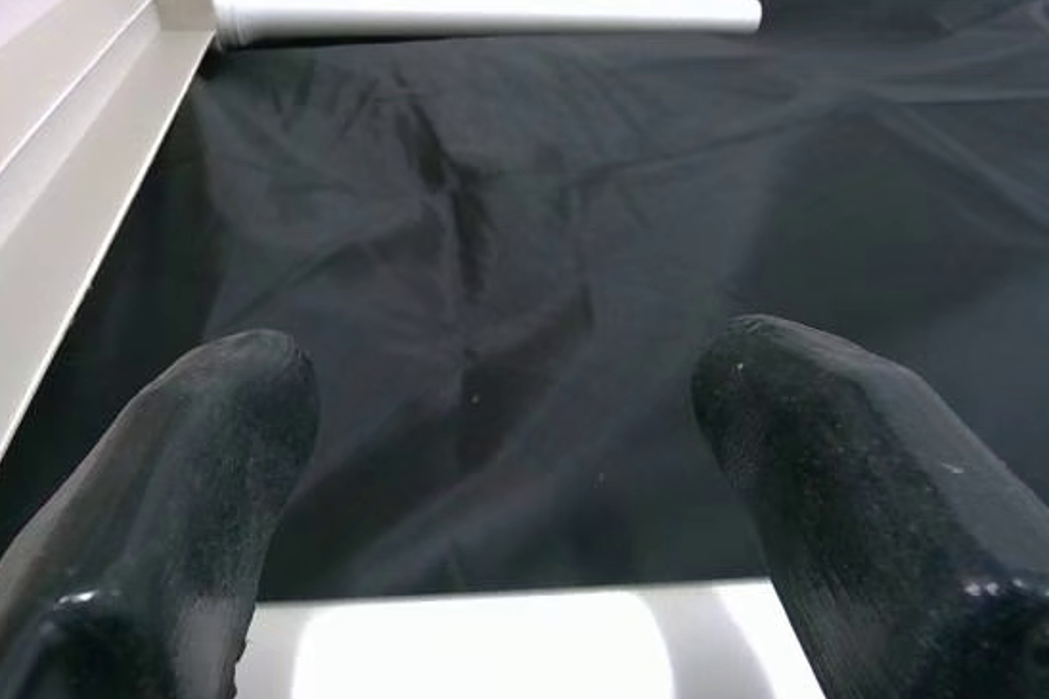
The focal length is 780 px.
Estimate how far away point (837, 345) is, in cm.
8.4
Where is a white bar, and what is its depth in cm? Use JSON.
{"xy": [255, 8], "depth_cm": 47.6}
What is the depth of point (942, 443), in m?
0.07
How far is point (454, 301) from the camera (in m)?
0.26
